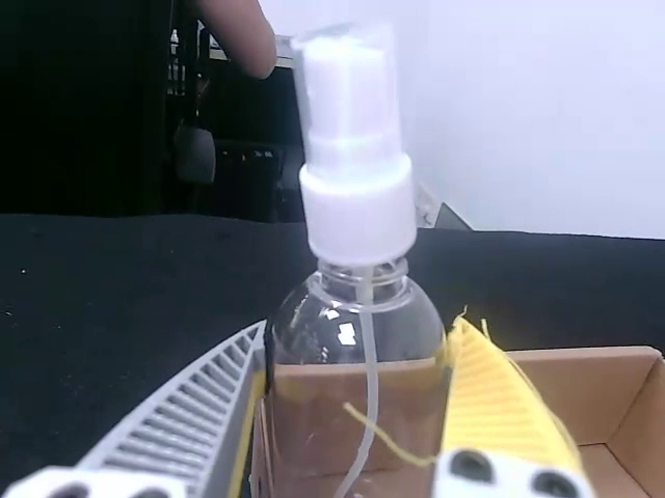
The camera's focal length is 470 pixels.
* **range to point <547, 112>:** 92.5 centimetres
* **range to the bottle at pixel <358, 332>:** 10.5 centimetres
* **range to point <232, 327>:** 26.0 centimetres
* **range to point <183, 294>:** 27.8 centimetres
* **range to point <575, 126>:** 85.9 centimetres
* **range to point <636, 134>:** 73.5 centimetres
